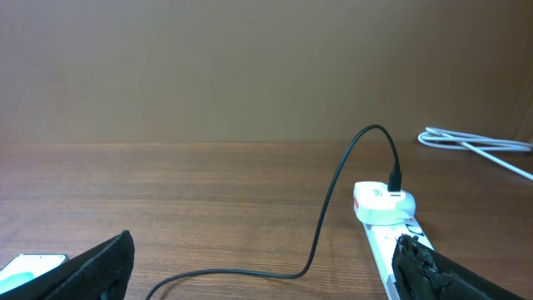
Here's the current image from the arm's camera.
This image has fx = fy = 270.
- Depth of the white plug located at column 384, row 207 from the viewer?
- 12.5 inches
- Compared with the jaws, is the white plug located at column 384, row 207 on the left or the right?
- right
